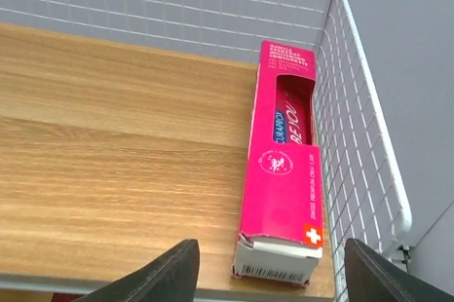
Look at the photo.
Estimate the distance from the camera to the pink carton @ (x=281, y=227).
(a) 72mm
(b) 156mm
b
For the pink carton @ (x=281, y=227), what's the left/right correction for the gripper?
4mm right
